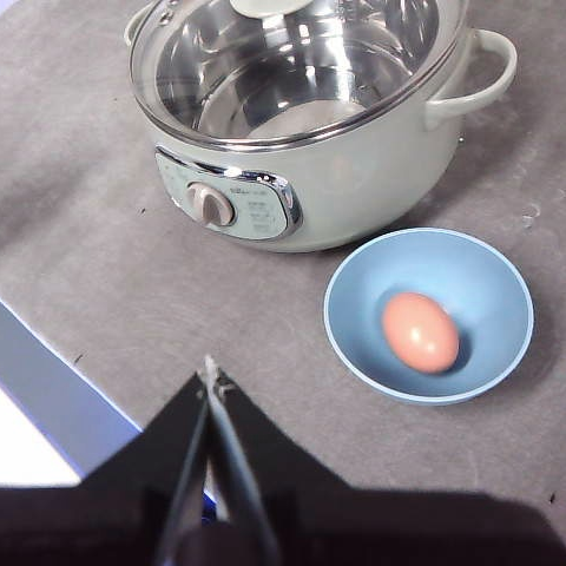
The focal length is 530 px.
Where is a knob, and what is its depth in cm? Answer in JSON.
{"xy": [210, 205], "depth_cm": 37.4}
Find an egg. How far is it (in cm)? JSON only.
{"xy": [420, 330], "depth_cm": 34.3}
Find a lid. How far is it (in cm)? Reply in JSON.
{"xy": [223, 77], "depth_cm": 45.4}
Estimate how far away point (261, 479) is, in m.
0.081
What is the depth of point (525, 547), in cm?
5.4
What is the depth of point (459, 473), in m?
0.328
